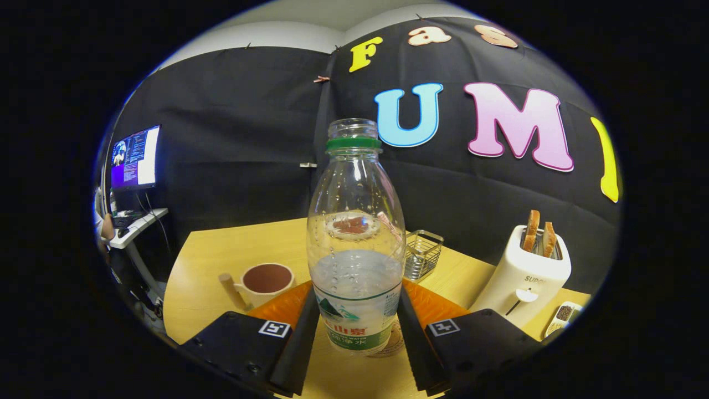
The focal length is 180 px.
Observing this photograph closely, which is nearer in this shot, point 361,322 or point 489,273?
point 361,322

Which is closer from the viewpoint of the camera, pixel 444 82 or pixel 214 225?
pixel 444 82

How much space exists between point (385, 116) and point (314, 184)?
0.620 m

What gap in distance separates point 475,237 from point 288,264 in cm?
52.8

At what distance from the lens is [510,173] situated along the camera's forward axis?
354 mm

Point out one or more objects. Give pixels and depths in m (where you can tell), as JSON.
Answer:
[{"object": "little wire mesh basket", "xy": [424, 254]}, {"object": "round coaster", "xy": [394, 342]}, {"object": "bottle", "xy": [355, 238], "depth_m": 0.092}, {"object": "smooth white toaster", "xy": [526, 274]}, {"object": "cream mug-style cup", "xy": [267, 281], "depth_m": 0.232}, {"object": "pale wood tabletop", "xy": [221, 249], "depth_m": 0.392}]

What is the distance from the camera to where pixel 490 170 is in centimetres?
40.0

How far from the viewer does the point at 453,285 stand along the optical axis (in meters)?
0.308

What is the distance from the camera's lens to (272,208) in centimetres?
98.1

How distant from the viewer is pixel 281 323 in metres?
0.072

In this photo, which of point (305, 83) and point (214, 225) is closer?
point (214, 225)

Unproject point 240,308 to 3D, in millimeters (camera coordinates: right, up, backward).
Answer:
(-207, -205, -215)

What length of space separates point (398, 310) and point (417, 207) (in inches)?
21.47

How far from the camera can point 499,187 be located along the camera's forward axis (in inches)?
15.29

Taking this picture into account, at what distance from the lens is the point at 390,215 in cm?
9.8

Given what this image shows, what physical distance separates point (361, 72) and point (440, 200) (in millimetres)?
854

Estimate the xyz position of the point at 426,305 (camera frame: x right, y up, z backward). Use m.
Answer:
(0.045, -0.075, -0.098)

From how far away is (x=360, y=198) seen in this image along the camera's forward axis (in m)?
0.093
